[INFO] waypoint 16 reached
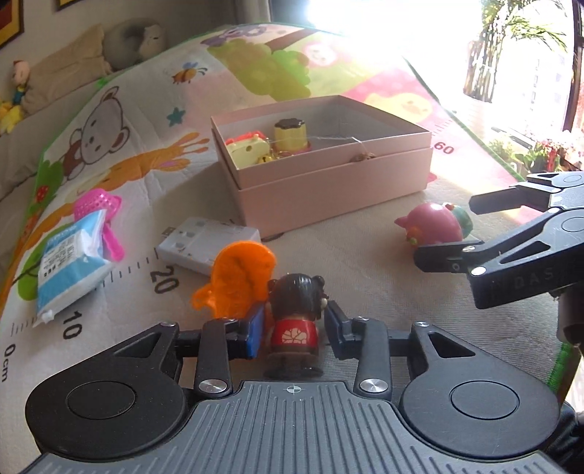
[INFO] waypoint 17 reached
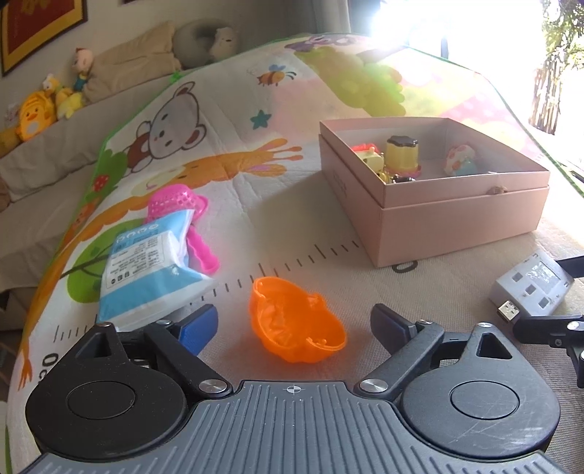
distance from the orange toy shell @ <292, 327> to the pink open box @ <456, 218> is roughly 14.0 centimeters
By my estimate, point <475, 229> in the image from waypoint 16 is 22.0 centimeters from the camera.
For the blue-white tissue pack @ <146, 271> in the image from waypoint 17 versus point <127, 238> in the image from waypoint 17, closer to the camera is the blue-white tissue pack @ <146, 271> in the image from waypoint 17.
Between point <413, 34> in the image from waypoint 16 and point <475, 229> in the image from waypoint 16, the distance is 227.8 centimeters.
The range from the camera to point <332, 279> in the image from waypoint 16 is 19.3 centimeters.
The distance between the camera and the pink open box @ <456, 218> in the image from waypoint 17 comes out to 17.4 centimeters.
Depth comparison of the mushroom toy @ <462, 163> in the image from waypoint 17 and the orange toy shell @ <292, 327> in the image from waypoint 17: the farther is the mushroom toy.
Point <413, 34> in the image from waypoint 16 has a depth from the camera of 158.0 centimeters.
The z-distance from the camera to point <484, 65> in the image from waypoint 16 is 113.1 centimeters.
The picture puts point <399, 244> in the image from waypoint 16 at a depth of 21.4 centimeters.
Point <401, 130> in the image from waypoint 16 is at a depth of 27.1 centimeters.
